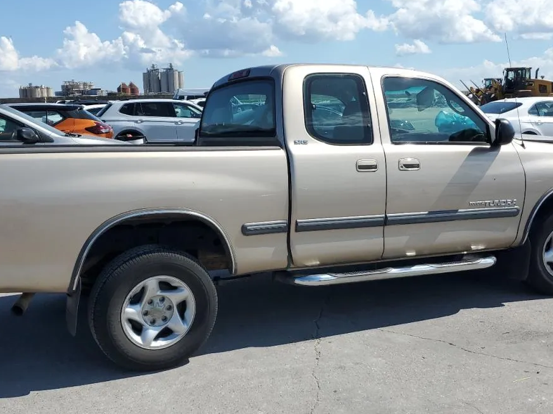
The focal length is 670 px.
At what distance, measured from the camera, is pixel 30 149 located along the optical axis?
404cm

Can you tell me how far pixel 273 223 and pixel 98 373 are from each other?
155 centimetres

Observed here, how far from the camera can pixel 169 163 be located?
4.32m

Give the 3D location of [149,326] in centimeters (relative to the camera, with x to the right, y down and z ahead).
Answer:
(-83, 78, 436)

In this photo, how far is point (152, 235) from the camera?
4631mm

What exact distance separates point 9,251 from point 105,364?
3.50 feet

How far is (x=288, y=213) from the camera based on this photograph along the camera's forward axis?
468cm

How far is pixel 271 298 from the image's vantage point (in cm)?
604

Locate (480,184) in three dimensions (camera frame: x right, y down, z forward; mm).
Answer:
(1607, -175, 5383)

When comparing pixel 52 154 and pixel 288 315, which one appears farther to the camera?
pixel 288 315

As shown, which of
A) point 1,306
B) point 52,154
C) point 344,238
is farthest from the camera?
point 1,306

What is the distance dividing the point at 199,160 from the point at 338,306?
205 centimetres

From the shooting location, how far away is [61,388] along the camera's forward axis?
4.18 metres

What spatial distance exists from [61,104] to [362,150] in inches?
449

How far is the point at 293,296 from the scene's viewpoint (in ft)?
20.0

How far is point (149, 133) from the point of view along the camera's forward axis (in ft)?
55.7

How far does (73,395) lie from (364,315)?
2457 millimetres

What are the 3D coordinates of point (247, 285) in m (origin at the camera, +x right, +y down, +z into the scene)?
(-0.29, 0.77, 6.51)

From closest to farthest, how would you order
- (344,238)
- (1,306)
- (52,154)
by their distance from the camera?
1. (52,154)
2. (344,238)
3. (1,306)

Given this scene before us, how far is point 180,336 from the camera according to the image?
4.44 metres

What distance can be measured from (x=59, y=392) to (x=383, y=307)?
2.78 meters

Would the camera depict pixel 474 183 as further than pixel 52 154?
Yes

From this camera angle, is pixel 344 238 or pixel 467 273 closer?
pixel 344 238
